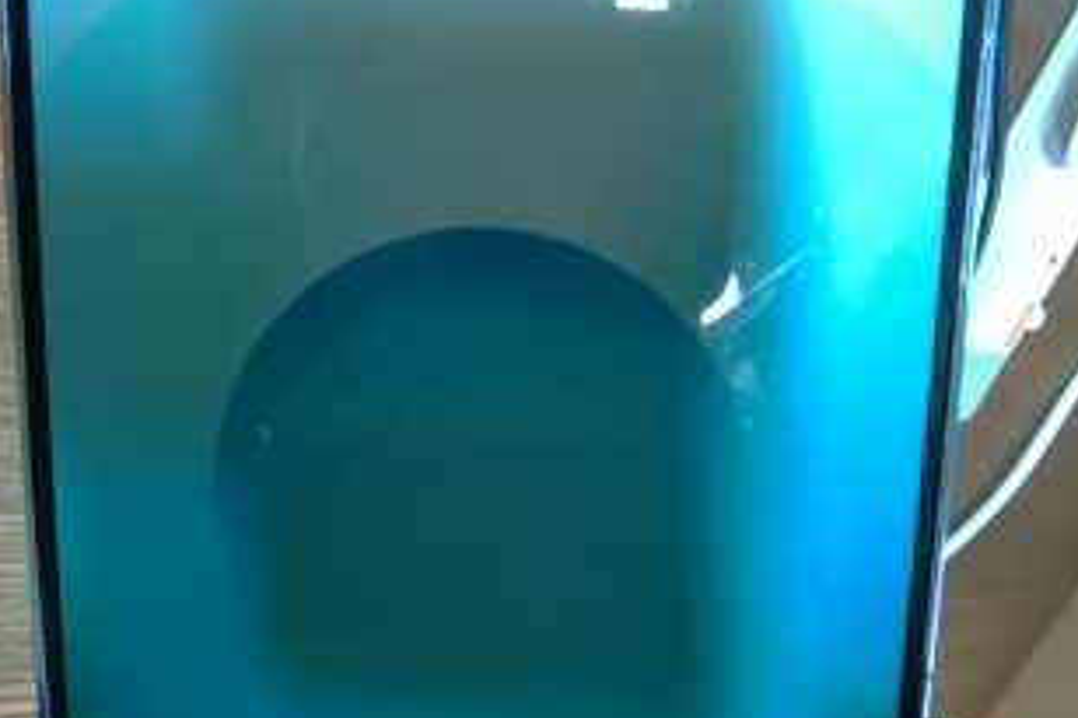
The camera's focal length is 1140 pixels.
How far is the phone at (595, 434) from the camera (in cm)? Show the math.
Real size: about 6.9 cm
Edges: (26, 434), (950, 434)
Size in the image = 950 - 26 = 924 px
Distance from the camera = focal length * real size / size in the image = 1140 * 6.9 / 924 = 8.5 cm
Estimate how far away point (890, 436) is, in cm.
8.4
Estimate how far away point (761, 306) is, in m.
0.082
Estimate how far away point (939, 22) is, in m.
0.077
